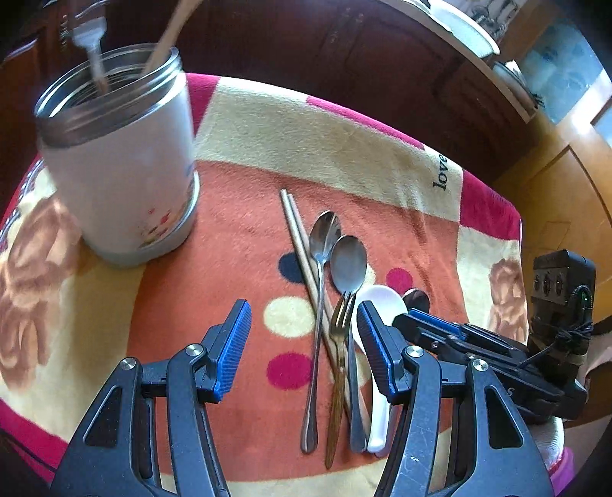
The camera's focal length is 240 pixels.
Depth estimate for the spot at (279, 429), please. Answer: 13.0 centimetres.
Depth estimate for the spot at (505, 248), please. Answer: 31.5 centimetres.
Depth estimate for the spot at (129, 155), please. Answer: 7.8 centimetres.
